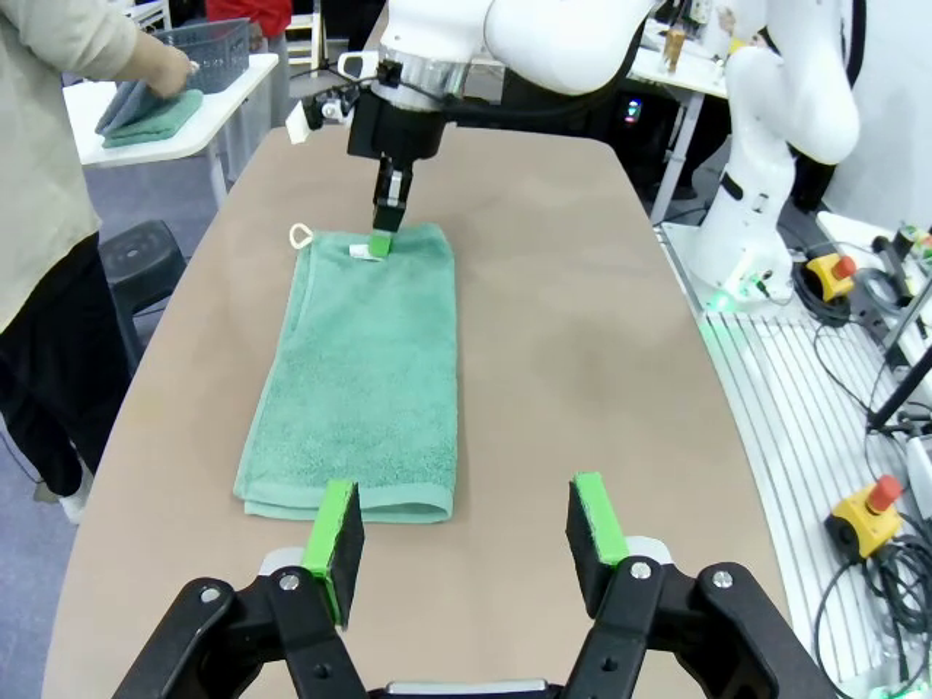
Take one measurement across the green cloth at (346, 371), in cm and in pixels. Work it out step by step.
Real span ≈ 17.3 cm
Edges: (272, 369), (455, 374)
Span in the image = √((455 − 272)² + (374 − 369)²) = 183 px
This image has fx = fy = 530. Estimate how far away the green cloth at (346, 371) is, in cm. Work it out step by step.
Depth = focal length × real span ÷ span in the image = 530 × 17.3 ÷ 183 = 50.1 cm
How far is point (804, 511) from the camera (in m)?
0.567
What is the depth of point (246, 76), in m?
1.042
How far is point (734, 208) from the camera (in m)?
0.731
